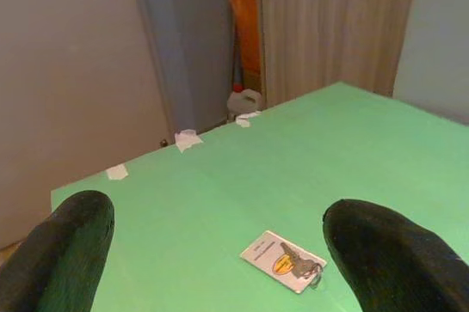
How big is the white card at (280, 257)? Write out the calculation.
Real size: about 7.7 cm
Edges: (254, 241), (313, 278)
Size in pixels = sqrt((313 - 254)^2 + (278 - 241)^2) = 70 px
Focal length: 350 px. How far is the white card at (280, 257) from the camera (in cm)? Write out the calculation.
Distance from the camera = focal length * real size / size in pixels = 350 * 7.7 / 70 = 38.5 cm
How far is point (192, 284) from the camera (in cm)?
37.4
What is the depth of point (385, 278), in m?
0.075
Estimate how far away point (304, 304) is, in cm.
33.0
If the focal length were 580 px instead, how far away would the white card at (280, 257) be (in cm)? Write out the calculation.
Distance from the camera = focal length * real size / size in pixels = 580 * 7.7 / 70 = 63.8 cm
